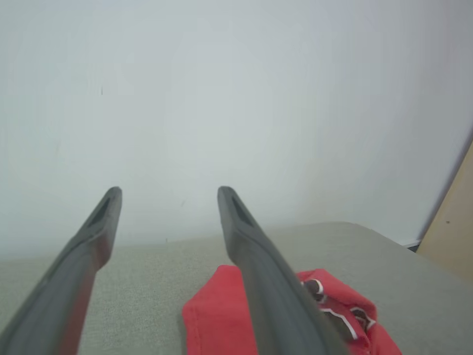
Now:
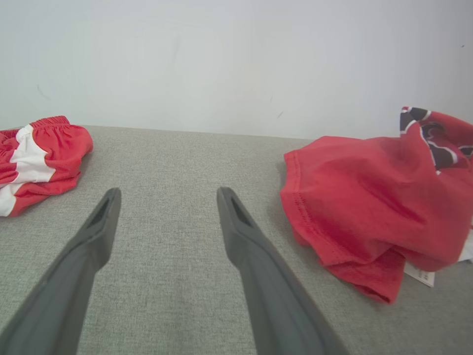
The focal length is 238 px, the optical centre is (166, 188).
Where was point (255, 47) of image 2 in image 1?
[142, 151]
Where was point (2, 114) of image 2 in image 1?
out of view
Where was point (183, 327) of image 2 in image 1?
out of view
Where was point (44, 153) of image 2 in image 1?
out of view
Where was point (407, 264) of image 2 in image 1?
out of view
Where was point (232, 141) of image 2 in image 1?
[125, 277]
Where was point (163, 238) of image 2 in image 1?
out of view
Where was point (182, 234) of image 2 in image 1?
out of view
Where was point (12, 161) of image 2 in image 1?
out of view
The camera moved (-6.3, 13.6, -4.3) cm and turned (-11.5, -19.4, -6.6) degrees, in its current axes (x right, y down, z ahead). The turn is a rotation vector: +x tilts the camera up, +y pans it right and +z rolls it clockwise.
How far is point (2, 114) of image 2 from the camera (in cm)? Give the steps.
Match in image 1: out of view, so can't triangulate
Depth by eye ≈ 61.1 cm
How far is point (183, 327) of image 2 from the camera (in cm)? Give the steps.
Match in image 1: out of view, so can't triangulate
Depth by eye ≈ 16.5 cm
